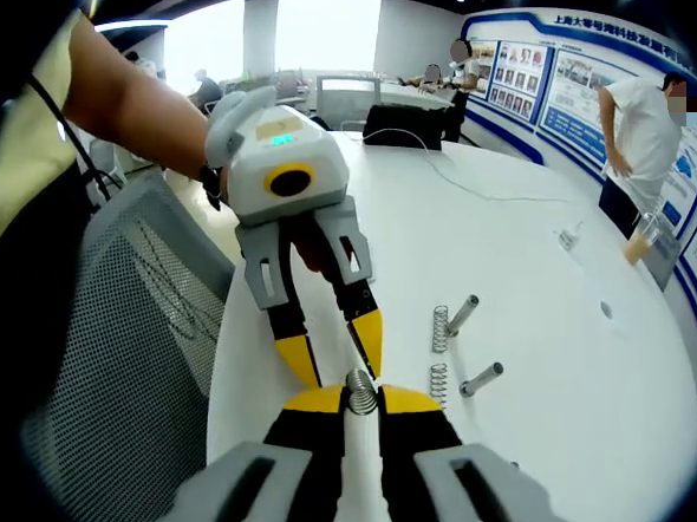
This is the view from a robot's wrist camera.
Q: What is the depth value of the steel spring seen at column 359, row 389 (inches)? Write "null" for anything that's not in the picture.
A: 4.6 in
